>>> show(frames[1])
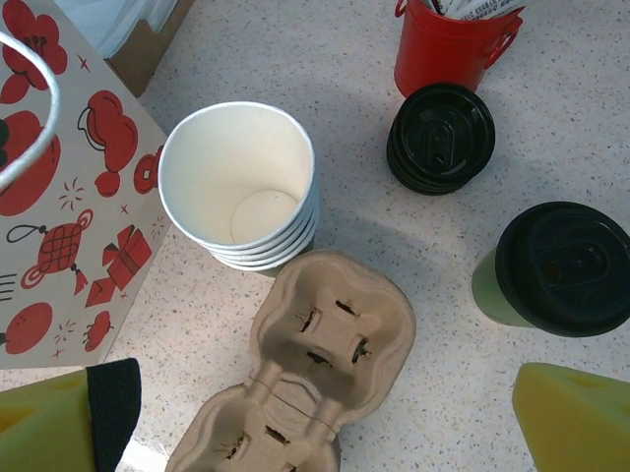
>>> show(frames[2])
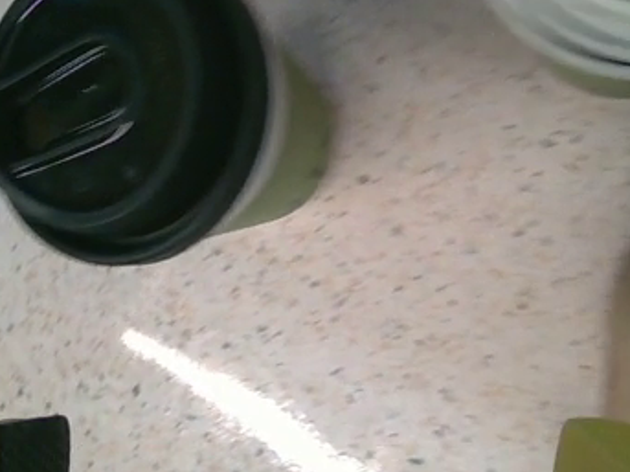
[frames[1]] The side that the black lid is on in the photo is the right.
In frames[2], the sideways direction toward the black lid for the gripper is left.
